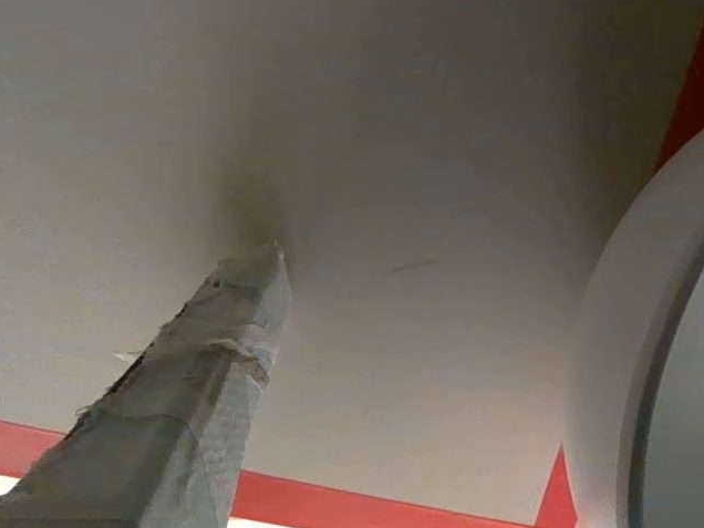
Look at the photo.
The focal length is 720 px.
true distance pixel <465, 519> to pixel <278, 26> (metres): 0.099
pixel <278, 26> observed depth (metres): 0.123
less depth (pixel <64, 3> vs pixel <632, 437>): pixel <632, 437>
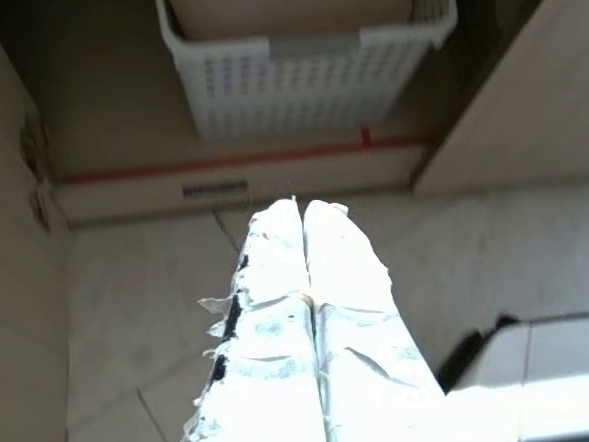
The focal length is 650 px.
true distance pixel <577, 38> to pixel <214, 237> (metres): 0.439
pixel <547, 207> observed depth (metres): 0.829
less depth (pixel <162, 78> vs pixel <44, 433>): pixel <44, 433>
